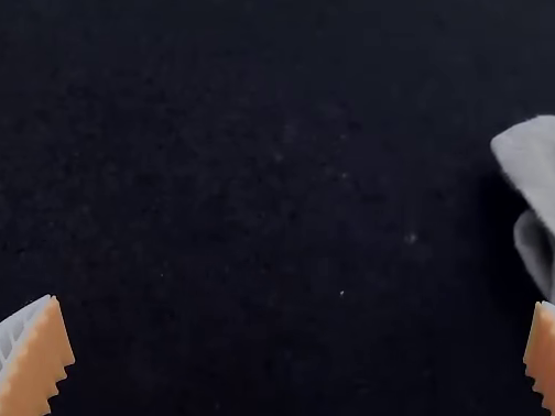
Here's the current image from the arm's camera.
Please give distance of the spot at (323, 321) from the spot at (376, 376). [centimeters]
2.5
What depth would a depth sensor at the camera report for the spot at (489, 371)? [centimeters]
19.6
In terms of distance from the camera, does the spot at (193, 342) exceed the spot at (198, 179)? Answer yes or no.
No.
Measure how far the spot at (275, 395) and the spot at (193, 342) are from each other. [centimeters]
3.0
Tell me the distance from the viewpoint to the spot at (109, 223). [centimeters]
19.4
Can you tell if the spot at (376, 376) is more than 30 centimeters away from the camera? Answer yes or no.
No.
